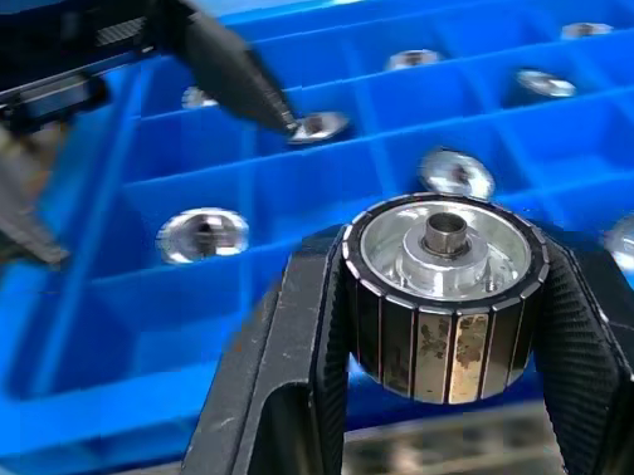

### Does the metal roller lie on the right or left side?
Right.

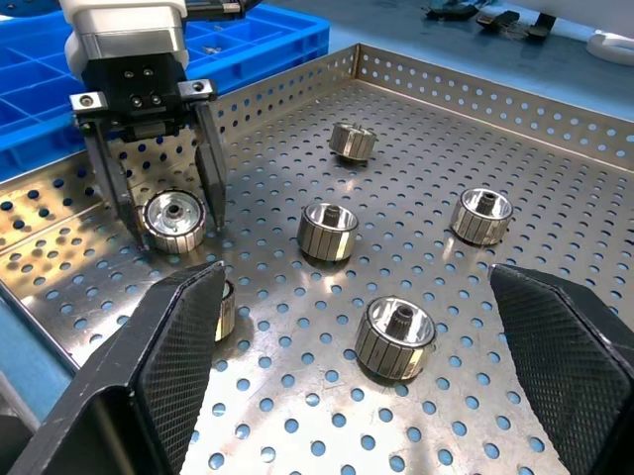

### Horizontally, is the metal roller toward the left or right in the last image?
Right.

